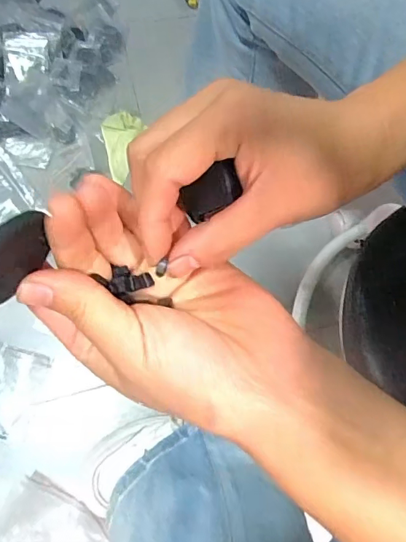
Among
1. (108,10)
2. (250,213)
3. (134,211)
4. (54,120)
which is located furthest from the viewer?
(108,10)

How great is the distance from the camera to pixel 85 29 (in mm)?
718

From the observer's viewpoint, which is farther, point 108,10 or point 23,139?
point 108,10

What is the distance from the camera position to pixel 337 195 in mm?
180

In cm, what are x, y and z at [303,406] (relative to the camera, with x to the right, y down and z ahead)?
(3.7, 4.6, 18.0)

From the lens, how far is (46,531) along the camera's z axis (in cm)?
58.1

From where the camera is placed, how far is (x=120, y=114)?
26.32 inches

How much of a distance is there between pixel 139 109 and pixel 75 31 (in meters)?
0.187

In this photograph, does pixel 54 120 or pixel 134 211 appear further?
pixel 54 120

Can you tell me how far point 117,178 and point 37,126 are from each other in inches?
5.98

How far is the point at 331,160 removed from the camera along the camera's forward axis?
0.173m

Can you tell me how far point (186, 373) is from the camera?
0.561 ft

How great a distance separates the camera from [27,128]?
0.672 m

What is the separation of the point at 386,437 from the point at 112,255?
5.03 inches

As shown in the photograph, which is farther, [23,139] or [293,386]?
[23,139]

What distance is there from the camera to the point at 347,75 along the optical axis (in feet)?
1.024

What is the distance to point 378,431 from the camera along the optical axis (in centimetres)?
18.6

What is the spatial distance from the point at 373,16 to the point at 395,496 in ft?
0.900

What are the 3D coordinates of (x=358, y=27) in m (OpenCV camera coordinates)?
(0.110, -0.172, 0.285)

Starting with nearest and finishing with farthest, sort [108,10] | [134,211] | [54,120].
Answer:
[134,211] < [54,120] < [108,10]

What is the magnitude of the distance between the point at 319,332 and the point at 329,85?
22.6cm

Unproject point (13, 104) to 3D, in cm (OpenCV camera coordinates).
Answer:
(-29.9, -26.5, 65.8)

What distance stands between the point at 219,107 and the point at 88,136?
58.2 centimetres
